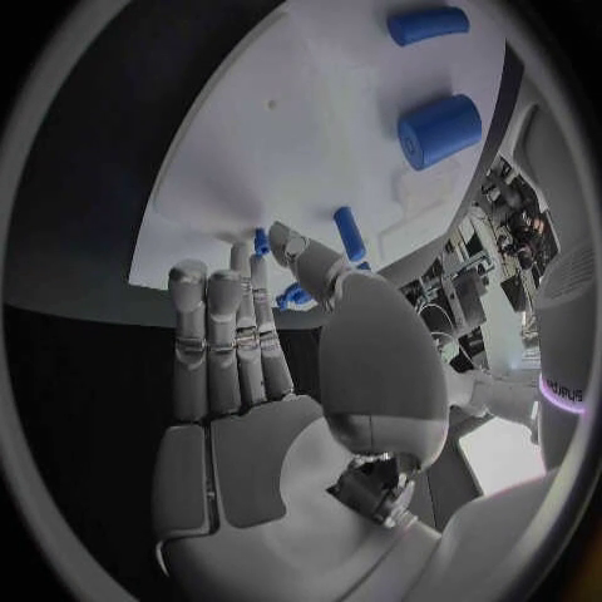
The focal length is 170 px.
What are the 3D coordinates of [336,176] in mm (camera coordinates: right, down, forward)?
(31, -77, 115)

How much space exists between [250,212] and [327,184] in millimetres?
64

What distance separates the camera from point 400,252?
29.3 cm

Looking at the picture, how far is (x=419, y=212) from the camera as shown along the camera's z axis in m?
0.18

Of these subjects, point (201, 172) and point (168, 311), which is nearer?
point (201, 172)

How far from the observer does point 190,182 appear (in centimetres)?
7.8

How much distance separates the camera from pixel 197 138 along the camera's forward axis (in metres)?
0.06

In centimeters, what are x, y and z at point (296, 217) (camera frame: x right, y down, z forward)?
(0.0, -5.9, 14.3)

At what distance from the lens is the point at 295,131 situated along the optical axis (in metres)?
0.08

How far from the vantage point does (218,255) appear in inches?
6.07

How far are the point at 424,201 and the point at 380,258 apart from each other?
13.4 centimetres

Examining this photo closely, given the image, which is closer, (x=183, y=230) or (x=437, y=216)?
(x=183, y=230)

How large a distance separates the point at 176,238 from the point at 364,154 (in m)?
0.16

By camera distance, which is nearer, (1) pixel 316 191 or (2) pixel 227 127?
(2) pixel 227 127

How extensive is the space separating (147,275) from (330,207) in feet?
0.64

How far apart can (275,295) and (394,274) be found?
0.35 meters

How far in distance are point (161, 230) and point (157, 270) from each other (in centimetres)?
5.3

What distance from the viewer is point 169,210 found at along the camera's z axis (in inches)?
3.42

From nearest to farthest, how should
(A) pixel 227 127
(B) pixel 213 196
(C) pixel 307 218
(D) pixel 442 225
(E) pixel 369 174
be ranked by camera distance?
(A) pixel 227 127, (B) pixel 213 196, (E) pixel 369 174, (C) pixel 307 218, (D) pixel 442 225

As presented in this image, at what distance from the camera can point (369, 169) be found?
116mm

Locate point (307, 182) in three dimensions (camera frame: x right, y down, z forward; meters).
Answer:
(0.008, -0.070, 0.113)

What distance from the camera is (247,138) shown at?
7.2 centimetres

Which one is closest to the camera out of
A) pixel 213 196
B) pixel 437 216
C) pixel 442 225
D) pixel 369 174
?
pixel 213 196
